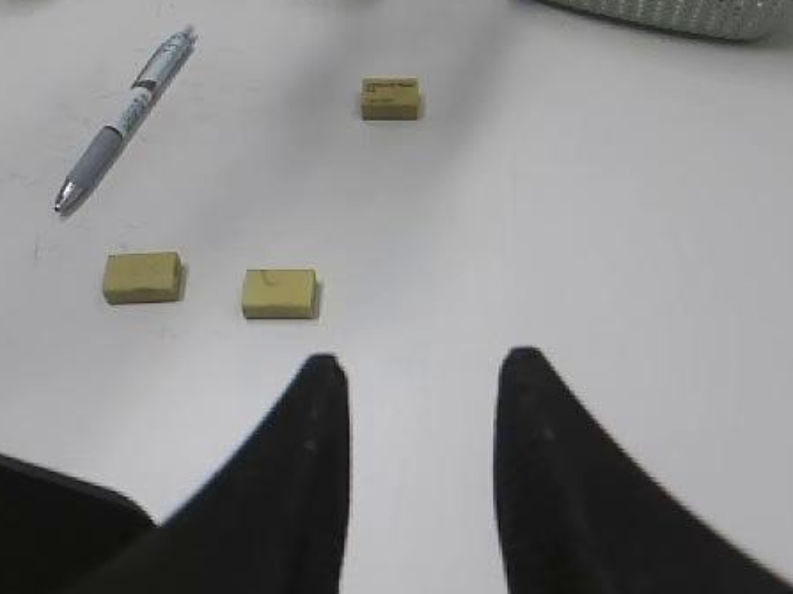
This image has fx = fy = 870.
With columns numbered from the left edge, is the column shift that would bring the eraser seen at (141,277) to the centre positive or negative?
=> Positive
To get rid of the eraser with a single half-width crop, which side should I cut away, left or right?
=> Left
